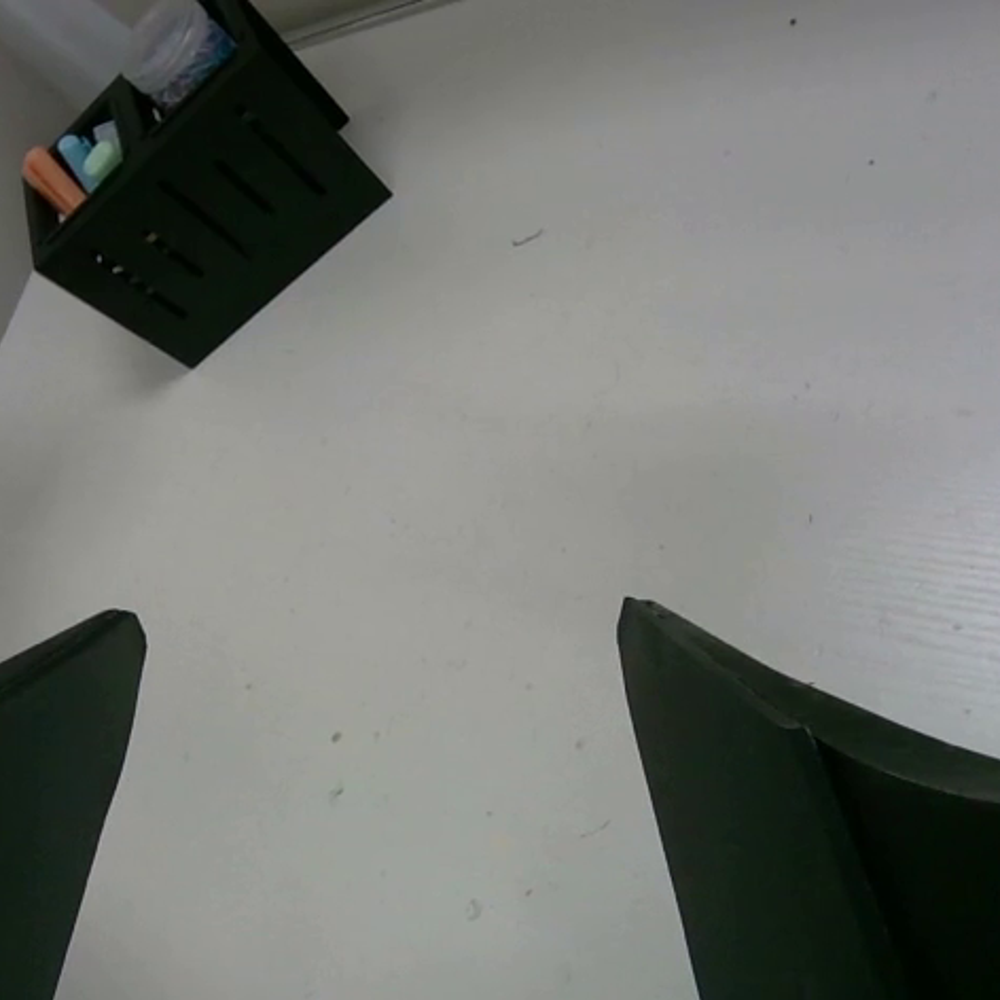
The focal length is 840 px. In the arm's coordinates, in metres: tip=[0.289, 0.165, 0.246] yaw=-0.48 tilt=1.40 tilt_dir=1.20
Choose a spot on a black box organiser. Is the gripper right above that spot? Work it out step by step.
Black box organiser: pixel (227, 195)
Spot straight below the gripper: (719, 798)
Error right in the picture ≈ -0.200 m
Error up in the picture ≈ 0.352 m
Picture right, in the arm's axes = (cos(yaw), sin(yaw)) = (cos(-0.48), sin(-0.48)) = (0.887, -0.462)
Picture up, in the arm's axes = (-sin(yaw), cos(yaw)) = (0.462, 0.887)
Move = error right * picture right + error up * picture up = -0.200 * (0.887, -0.462) + 0.352 * (0.462, 0.887) = (-0.015, 0.405) m
Target = tip + move = (0.289, 0.165) + (-0.015, 0.405) = (0.274, 0.570) m
Distance to move = sqrt((-0.015)^2 + 0.405^2) = 0.405 m
Lined up (within 0.02 m)? 0.405 >= 0.02, so no
